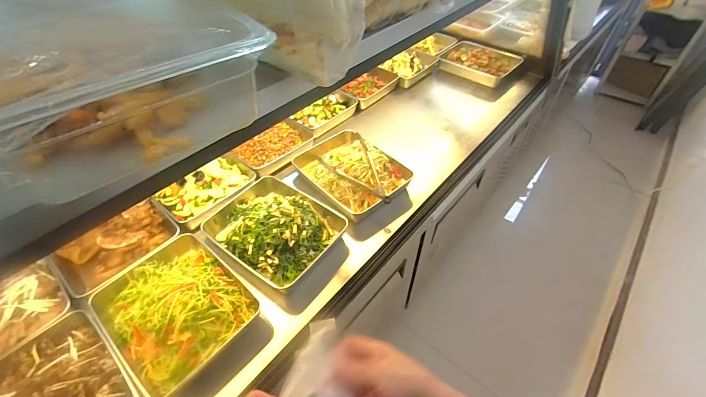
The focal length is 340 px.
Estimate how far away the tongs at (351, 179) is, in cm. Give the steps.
Edge pixels: (347, 138), (388, 201)
Physical span ≈ 20.8 cm
Span in the image = √((388 − 347)² + (201 − 138)²) = 75 px
Depth = focal length × physical span ÷ span in the image = 340 × 20.8 ÷ 75 = 94.3 cm
